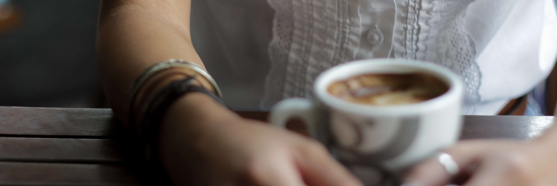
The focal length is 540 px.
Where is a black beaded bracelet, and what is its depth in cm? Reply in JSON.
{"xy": [162, 107], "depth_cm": 36.7}
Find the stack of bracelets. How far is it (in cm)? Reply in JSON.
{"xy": [162, 101], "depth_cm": 36.8}
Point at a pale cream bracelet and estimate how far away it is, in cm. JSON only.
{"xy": [164, 67], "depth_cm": 38.6}
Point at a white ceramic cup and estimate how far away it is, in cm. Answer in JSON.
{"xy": [378, 122], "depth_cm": 27.3}
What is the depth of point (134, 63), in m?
0.415
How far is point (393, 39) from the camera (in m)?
0.579
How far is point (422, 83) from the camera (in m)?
0.311
